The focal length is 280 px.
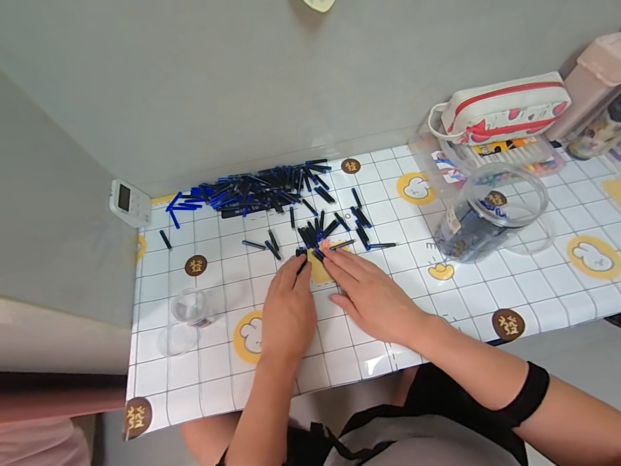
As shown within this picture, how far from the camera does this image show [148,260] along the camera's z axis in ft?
1.720

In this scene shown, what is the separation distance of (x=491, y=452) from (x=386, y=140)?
1.908 feet

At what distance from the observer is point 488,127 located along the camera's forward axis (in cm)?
49.9

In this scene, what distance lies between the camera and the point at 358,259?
1.588ft

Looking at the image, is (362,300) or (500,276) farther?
(500,276)

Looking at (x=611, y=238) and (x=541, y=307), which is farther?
(x=611, y=238)

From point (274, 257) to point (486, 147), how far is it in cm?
46.0

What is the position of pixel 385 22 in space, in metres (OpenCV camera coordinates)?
(0.105, -0.294, 0.393)

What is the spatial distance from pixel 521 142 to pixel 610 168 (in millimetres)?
208

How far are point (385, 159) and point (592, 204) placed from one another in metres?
0.400

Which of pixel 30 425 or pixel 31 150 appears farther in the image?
pixel 30 425

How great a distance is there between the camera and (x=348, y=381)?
422 mm

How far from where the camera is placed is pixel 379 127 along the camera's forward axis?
56.5cm

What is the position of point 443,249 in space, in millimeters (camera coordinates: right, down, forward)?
(239, 30, 507)

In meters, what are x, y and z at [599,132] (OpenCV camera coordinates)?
(0.540, -0.188, 0.526)

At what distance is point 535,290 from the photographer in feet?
1.540

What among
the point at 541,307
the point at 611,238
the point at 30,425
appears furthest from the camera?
the point at 30,425

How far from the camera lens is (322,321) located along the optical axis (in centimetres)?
45.8

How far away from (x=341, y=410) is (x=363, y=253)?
2.467 feet

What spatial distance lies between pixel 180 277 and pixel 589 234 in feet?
2.433

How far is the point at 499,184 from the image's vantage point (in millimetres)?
565

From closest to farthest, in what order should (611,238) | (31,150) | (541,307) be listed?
(31,150), (541,307), (611,238)

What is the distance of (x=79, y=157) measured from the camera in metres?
0.457
